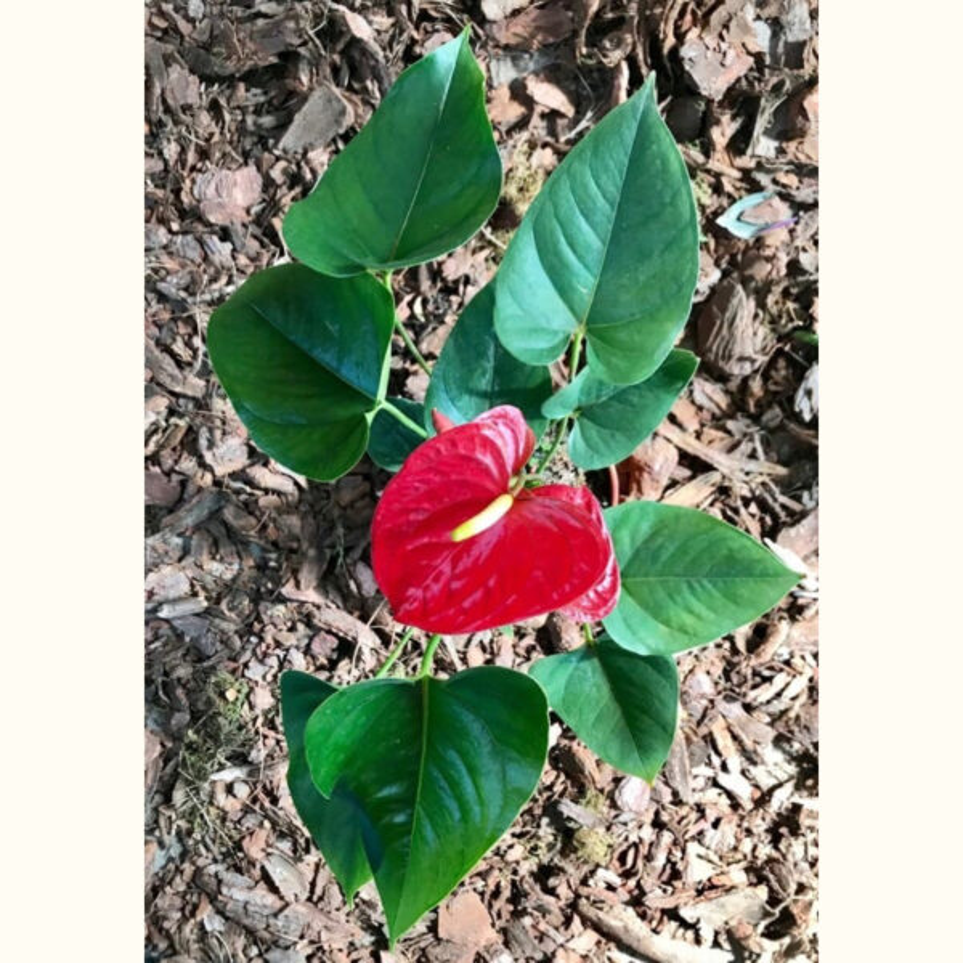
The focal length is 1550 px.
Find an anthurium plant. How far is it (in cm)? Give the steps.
Position in the image: (483, 469)
Opposite edges: (432, 906), (464, 39)
Span in pixels = √((464 − 432)² + (906 − 39)²) = 868 px
Physical span ≈ 39.2 cm
Depth = focal length × physical span ÷ span in pixels = 1550 × 39.2 ÷ 868 = 70.0 cm
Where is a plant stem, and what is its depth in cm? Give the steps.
Position in the image: (565, 419)
Opposite edges: (540, 474), (581, 329)
Span in pixels = √((581 − 540)² + (474 − 329)²) = 151 px
Physical span ≈ 7.3 cm
Depth = focal length × physical span ÷ span in pixels = 1550 × 7.3 ÷ 151 = 74.9 cm
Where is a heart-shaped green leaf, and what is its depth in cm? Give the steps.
Position in the image: (607, 252)
Opposite edges: (556, 358), (652, 76)
Span in pixels = √((652 − 556)² + (358 − 76)²) = 298 px
Physical span ≈ 13.1 cm
Depth = focal length × physical span ÷ span in pixels = 1550 × 13.1 ÷ 298 = 68.1 cm
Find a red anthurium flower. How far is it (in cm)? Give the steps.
Position in the image: (488, 533)
Opposite edges: (382, 501), (617, 578)
Span in pixels = √((617 − 382)² + (578 − 501)²) = 247 px
Physical span ≈ 10.3 cm
Depth = focal length × physical span ÷ span in pixels = 1550 × 10.3 ÷ 247 = 64.6 cm
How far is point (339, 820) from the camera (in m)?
0.73
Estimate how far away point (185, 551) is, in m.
0.86
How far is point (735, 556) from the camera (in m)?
0.71
